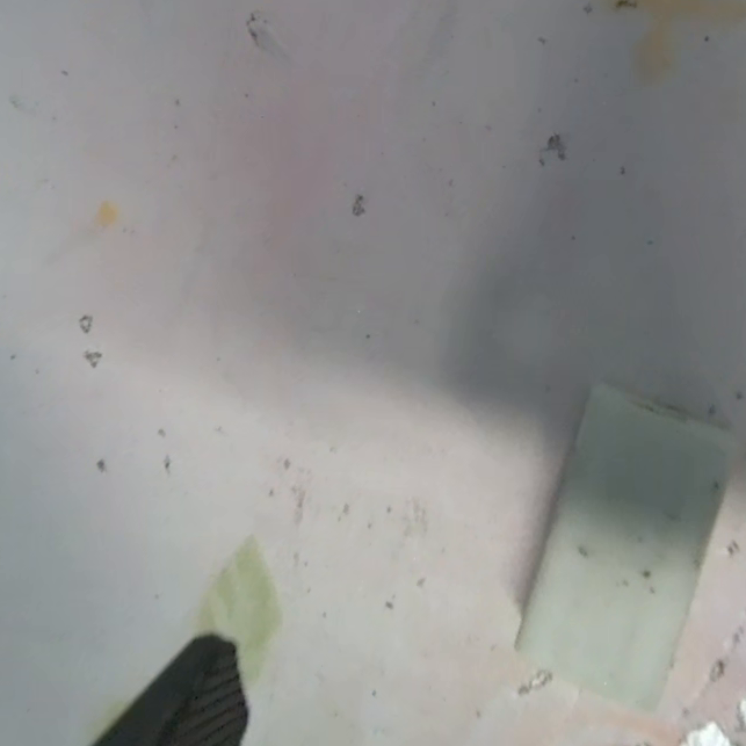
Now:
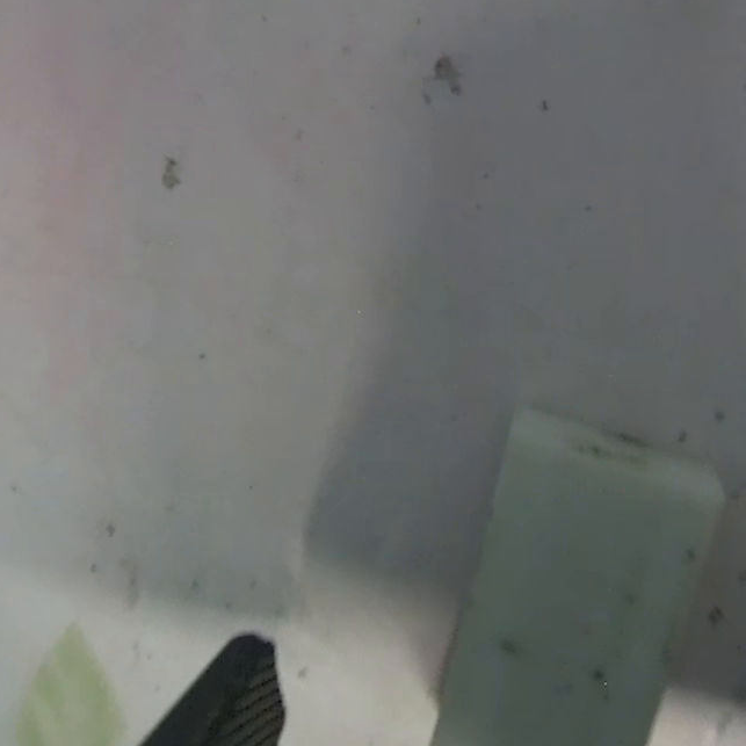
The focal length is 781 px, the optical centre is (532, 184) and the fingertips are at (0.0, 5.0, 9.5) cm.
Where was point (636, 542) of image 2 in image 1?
[676, 475]
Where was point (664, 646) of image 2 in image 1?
[694, 553]
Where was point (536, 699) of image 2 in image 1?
[601, 590]
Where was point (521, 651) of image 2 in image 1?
[591, 554]
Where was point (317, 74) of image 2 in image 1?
[467, 142]
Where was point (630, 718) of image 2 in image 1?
[669, 607]
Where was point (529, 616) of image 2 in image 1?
[598, 528]
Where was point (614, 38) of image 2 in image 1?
[672, 128]
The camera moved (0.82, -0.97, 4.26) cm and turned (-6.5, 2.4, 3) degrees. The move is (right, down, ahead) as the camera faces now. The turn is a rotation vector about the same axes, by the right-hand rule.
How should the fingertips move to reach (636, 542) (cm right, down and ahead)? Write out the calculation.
In image 1: (676, 475)
Lens distortion: small
Corrected for the turn = (676, 475) rotated by (6.5, -2.4, -3) degrees = (650, 370)
Shift in y = 370 - 542 = -172 px
Pixels from centre = 370 - 184 = 186 px
Depth = (focal length × move down - pixels from centre × move ahead) / shift = (781 × (-0.97) - 186 × 4.26) / (-172) = (-757.57 - 792.36) / (-172) = -1549.93 / (-172) = 9.0 cm
Right of the camera ≈ 1.2 cm
Down from the camera ≈ 3.9 cm
Offset = (right, down, depth) - fingertips = (1.2, 3.9, 9.0) - (0.0, 5.0, 9.5) = (1.2, -1.1, -0.5) cm
Between the fingers? maybe
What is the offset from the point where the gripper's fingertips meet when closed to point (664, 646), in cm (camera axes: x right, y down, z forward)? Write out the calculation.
In image 1: (694, 553)
Lens distortion: small
Corrected for the turn = (694, 553) rotated by (6.5, -2.4, -3) degrees = (670, 440)
Shift in y = 440 - 646 = -206 px
Pixels from centre = 440 - 184 = 256 px
Depth = (focal length × move down - pixels from centre × move ahead) / shift = (781 × (-0.97) - 256 × 4.26) / (-206) = (-757.57 - 1090.56) / (-206) = -1848.13 / (-206) = 9.0 cm
Right of the camera ≈ 1.5 cm
Down from the camera ≈ 5.0 cm
Offset = (right, down, depth) - fingertips = (1.5, 5.0, 9.0) - (0.0, 5.0, 9.5) = (1.5, 0.0, -0.5) cm
Between the fingers? yes
